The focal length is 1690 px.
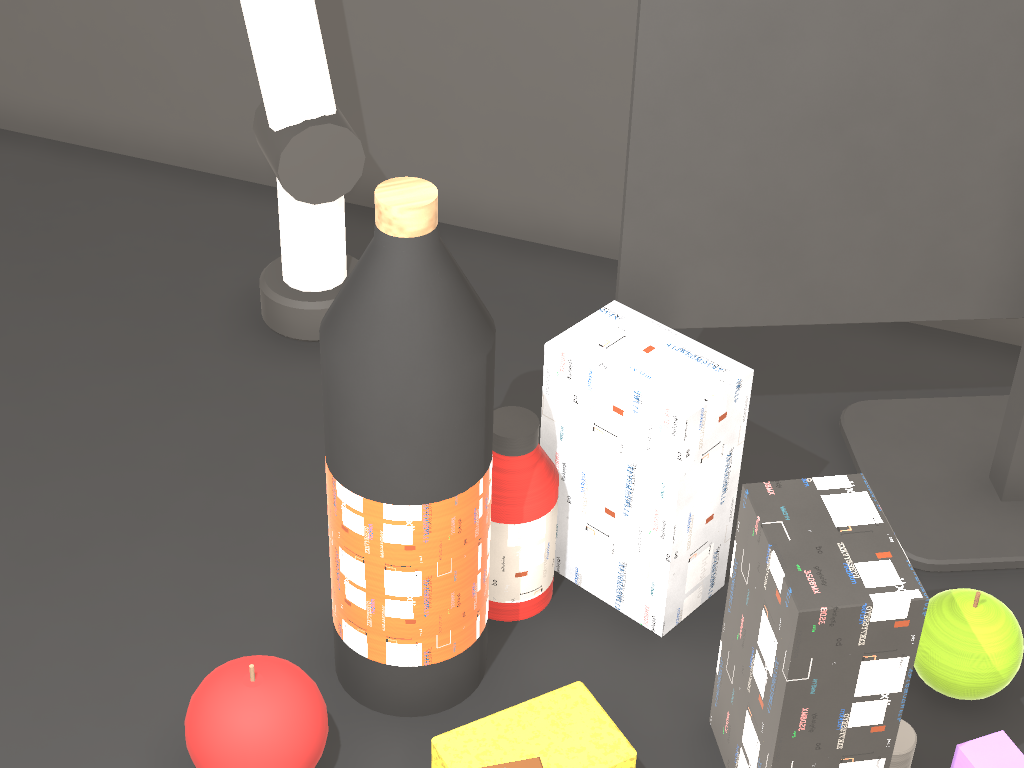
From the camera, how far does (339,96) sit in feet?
4.414

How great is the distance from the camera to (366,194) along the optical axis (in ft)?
4.560

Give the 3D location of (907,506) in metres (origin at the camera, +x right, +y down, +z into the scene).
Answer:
(0.255, 0.079, 1.090)

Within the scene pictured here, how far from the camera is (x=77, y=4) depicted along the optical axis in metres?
1.384

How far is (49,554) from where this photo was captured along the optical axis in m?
1.045

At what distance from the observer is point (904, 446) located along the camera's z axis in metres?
1.140

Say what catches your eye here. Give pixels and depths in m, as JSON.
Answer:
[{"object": "box", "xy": [643, 462], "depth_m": 0.943}]

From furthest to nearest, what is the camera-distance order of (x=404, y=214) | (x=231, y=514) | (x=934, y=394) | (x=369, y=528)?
(x=934, y=394) > (x=231, y=514) > (x=369, y=528) > (x=404, y=214)

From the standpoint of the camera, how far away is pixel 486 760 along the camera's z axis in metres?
0.879

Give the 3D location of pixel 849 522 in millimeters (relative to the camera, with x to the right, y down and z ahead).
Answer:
(165, 68, 824)

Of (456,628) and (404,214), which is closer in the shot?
(404,214)

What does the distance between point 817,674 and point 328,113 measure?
54.9 cm

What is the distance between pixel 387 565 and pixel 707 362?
21.5cm

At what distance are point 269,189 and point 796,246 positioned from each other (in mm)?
566

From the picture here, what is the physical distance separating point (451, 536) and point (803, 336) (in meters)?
0.474

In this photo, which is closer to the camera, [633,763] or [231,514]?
[633,763]

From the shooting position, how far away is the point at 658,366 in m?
0.941

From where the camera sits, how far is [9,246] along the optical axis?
4.367 ft
